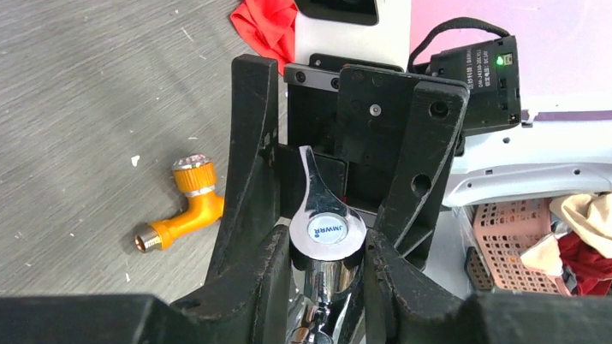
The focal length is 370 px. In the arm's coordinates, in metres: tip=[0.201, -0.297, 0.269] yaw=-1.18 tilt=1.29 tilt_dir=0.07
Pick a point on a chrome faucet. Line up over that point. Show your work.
Chrome faucet: pixel (328, 230)
Going straight down, the gripper lands at: (243, 247)
Gap right in the picture ≈ -0.008 m, ignoring height (the point only appears right of the landing spot because of the viewpoint)
Gap up in the picture ≈ 0.000 m
Picture right, in the arm's axes = (cos(yaw), sin(yaw)) = (cos(-1.18), sin(-1.18)) = (0.381, -0.925)
Picture up, in the arm's axes = (-sin(yaw), cos(yaw)) = (0.925, 0.381)
Move = gap right * picture right + gap up * picture up = -0.008 * (0.381, -0.925) + 0.000 * (0.925, 0.381) = (-0.003, 0.007) m
New position = tip + move = (0.201, -0.297) + (-0.003, 0.007) = (0.198, -0.290) m
Length of the move = sqrt((-0.003)^2 + 0.007^2) = 0.008 m
Lined up already (within 0.02 m)? 0.008 < 0.02, so yes
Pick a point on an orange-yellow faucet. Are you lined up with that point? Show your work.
Orange-yellow faucet: pixel (194, 173)
Going straight down, the gripper lands at: (243, 247)
Gap right in the picture ≈ 0.050 m, ignoring height (the point only appears left of the landing spot because of the viewpoint)
Gap up in the picture ≈ 0.088 m
Picture right, in the arm's axes = (cos(yaw), sin(yaw)) = (cos(-1.18), sin(-1.18)) = (0.381, -0.925)
Picture up, in the arm's axes = (-sin(yaw), cos(yaw)) = (0.925, 0.381)
Move = gap right * picture right + gap up * picture up = 0.050 * (0.381, -0.925) + 0.088 * (0.925, 0.381) = (0.100, -0.013) m
New position = tip + move = (0.201, -0.297) + (0.100, -0.013) = (0.301, -0.310) m
Length of the move = sqrt(0.100^2 + (-0.013)^2) = 0.101 m
Lined up (within 0.02 m)? 0.101 >= 0.02, so no
